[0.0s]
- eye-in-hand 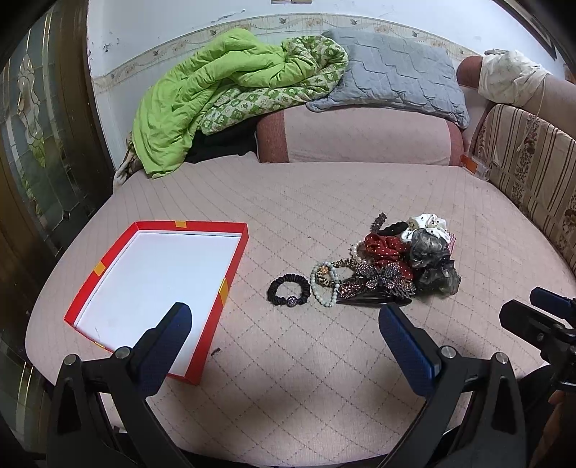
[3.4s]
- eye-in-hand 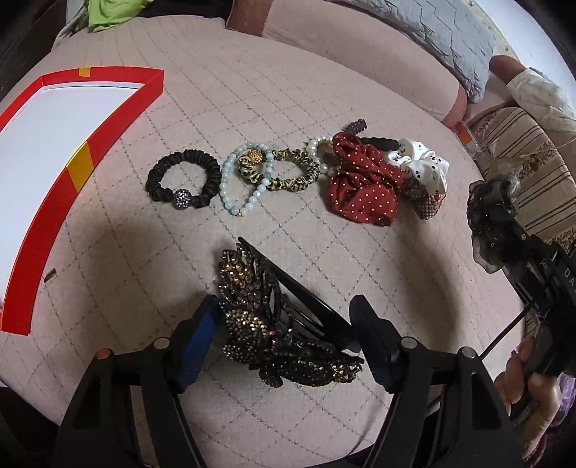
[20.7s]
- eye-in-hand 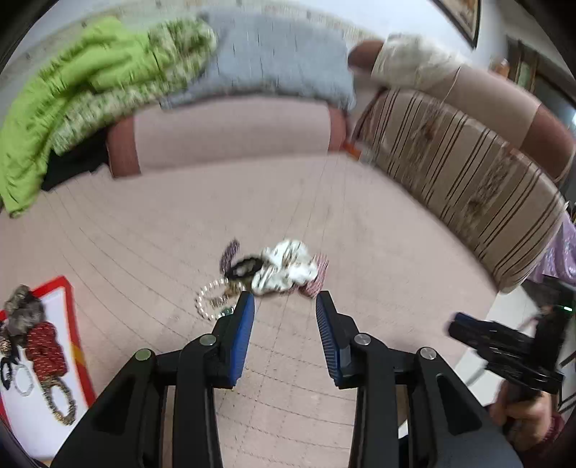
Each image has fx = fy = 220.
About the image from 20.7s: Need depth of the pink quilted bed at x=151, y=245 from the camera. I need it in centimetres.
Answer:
32.7 cm
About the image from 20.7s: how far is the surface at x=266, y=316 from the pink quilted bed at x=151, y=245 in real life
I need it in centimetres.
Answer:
22.8 cm
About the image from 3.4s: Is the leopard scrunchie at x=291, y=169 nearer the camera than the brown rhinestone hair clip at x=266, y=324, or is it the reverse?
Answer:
the brown rhinestone hair clip
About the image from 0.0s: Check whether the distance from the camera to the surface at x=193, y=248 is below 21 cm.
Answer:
nope
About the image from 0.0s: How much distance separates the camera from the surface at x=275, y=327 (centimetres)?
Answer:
24.9 cm
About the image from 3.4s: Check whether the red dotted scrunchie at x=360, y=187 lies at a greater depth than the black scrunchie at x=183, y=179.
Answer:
yep
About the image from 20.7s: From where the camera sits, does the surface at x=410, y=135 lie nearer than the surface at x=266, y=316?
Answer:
nope
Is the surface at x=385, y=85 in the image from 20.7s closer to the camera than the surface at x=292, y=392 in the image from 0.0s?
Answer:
nope
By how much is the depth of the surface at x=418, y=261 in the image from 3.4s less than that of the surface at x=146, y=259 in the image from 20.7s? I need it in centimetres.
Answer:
10.8 cm
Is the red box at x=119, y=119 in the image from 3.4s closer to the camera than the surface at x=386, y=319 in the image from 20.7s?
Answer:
yep
